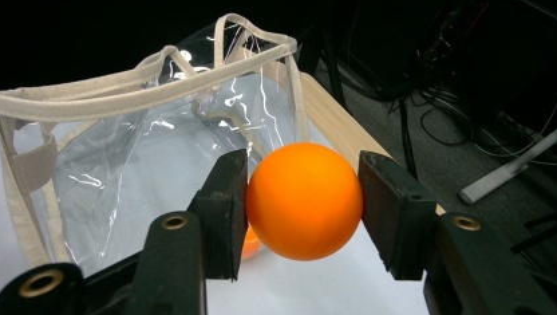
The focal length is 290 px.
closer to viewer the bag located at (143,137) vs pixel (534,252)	The bag located at (143,137).
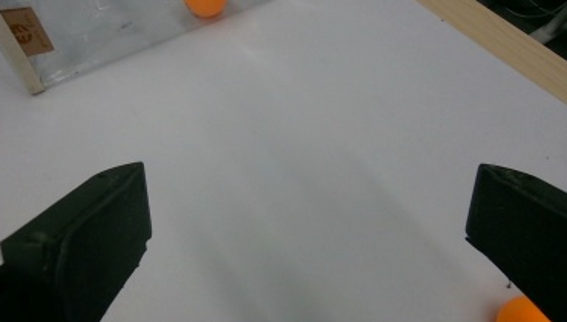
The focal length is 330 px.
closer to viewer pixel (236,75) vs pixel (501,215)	Pixel (501,215).
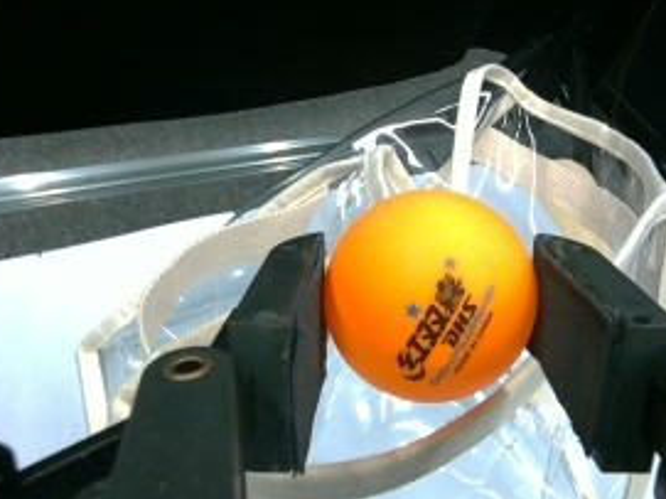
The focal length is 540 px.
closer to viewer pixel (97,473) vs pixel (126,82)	Pixel (97,473).
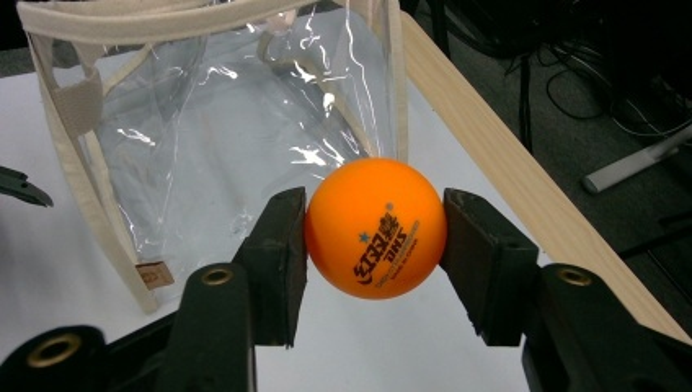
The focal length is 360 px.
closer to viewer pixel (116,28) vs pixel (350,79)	Pixel (116,28).
